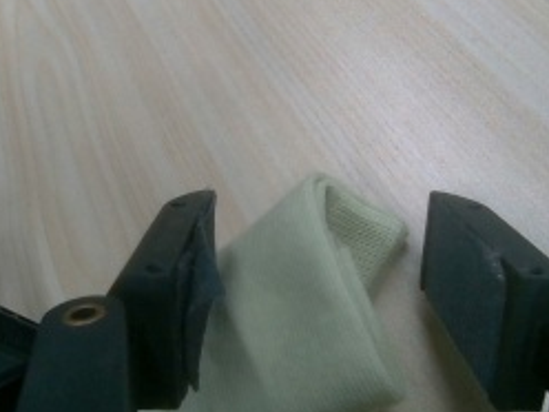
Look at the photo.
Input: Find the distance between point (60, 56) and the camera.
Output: 195 millimeters
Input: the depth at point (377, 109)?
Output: 143 millimeters
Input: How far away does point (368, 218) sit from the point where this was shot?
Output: 107 millimeters
